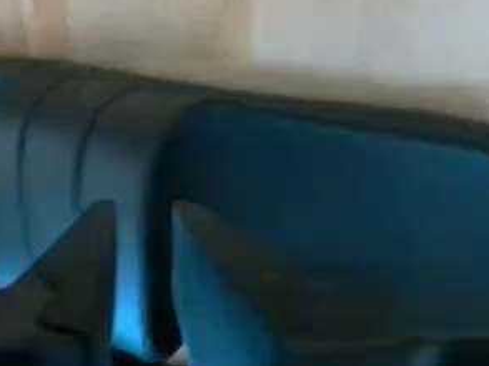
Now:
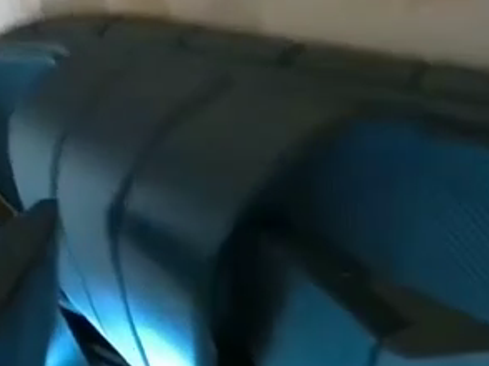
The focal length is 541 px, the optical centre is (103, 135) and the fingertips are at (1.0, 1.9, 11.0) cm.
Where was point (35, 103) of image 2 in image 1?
out of view
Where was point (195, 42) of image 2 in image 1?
[99, 74]
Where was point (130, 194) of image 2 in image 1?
[85, 152]
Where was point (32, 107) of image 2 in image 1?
out of view
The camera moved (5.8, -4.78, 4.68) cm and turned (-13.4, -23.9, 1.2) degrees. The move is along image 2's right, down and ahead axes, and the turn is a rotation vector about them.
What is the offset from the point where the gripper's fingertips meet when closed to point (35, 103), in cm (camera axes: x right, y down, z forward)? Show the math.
Same point in image 1: out of view, so can't triangulate
Depth ≈ 13.5 cm
Right of the camera = (x - centre x) * depth / focal length = (35 - 103) * 13.5 / 541 = -1.7 cm
Down from the camera = (y - centre y) * depth / focal length = (103 - 135) * 13.5 / 541 = -0.8 cm
From the fingertips = (right, down, depth) - fingertips = (-1.7, -0.8, 13.5) - (1.0, 1.9, 11.0) = (-2.7, -2.7, 2.5) cm
Is that point where the fingertips would close? no
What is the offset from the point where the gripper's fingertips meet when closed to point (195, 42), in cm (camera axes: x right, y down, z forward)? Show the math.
Same point in image 1: (99, 74)
Lens distortion: small
Without the rotation = (99, 74) rotated by (13.4, 23.9, -1.2) degrees = (343, -77)
Shift in x = 343 - 195 = 148 px
Pixels from centre = 343 - 103 = 240 px
Depth = (focal length * move right - pixels from centre * move ahead) / shift = (541 * 5.8 - 240 * 4.68) / 148 = (3137.8 - 1123.2) / 148 = 2014.6 / 148 = 13.6 cm
Right of the camera = (x - centre x) * depth / focal length = (195 - 103) * 13.6 / 541 = 2.3 cm
Down from the camera = (y - centre y) * depth / focal length = (42 - 135) * 13.6 / 541 = -2.3 cm
From the fingertips = (right, down, depth) - fingertips = (2.3, -2.3, 13.6) - (1.0, 1.9, 11.0) = (1.3, -4.2, 2.6) cm
Is that point where the fingertips would close? no
